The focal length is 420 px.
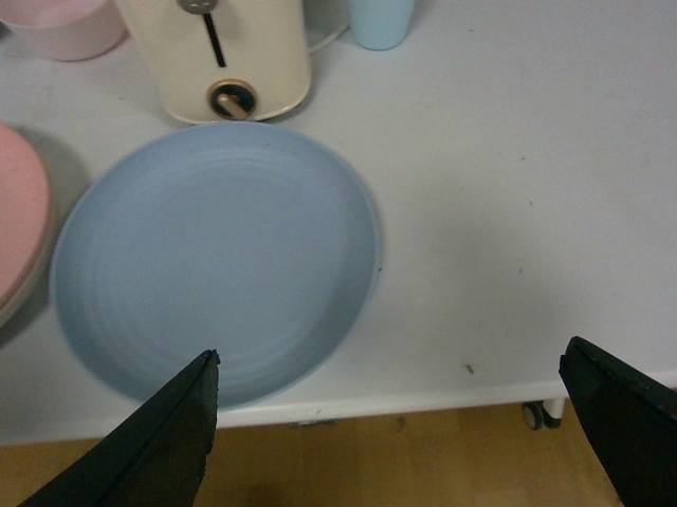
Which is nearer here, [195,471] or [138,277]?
[195,471]

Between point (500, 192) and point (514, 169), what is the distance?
29 mm

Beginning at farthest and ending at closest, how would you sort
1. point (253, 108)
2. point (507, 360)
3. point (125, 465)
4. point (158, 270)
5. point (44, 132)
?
1. point (44, 132)
2. point (253, 108)
3. point (158, 270)
4. point (507, 360)
5. point (125, 465)

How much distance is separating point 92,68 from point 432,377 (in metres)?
0.42

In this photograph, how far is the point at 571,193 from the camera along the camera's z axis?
34.8cm

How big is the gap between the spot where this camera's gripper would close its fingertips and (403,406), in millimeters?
193

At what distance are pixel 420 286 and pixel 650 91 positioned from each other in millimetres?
318

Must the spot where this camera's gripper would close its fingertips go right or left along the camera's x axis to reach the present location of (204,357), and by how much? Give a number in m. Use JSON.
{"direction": "left", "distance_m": 0.038}

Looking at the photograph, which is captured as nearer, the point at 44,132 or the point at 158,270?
the point at 158,270

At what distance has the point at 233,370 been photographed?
10.94 inches

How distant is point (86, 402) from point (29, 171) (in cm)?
18.1

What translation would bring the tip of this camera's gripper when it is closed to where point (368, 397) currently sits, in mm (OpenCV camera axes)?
(11, 69, 175)

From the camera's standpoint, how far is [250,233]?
1.057 feet

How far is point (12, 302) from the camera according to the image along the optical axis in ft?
0.90

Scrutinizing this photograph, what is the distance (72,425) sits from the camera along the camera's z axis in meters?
0.27

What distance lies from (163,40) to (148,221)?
129mm

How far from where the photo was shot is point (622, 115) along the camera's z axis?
390 millimetres

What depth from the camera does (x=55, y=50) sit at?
396mm

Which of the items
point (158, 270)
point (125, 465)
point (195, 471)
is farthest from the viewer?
point (158, 270)

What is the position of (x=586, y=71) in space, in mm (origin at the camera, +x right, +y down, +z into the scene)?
(247, -187, 416)

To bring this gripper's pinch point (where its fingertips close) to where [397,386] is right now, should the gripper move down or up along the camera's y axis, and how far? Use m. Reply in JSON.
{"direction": "down", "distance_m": 0.062}

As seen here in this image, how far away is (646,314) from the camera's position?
0.30 metres

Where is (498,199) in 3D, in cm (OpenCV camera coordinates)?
(13.1, -4.9, 34.5)

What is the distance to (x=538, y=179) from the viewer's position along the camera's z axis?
1.162 feet

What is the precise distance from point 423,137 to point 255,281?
0.642ft

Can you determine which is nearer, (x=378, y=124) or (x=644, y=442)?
(x=644, y=442)

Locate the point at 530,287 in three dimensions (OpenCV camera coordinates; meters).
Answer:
(0.141, 0.022, 0.309)
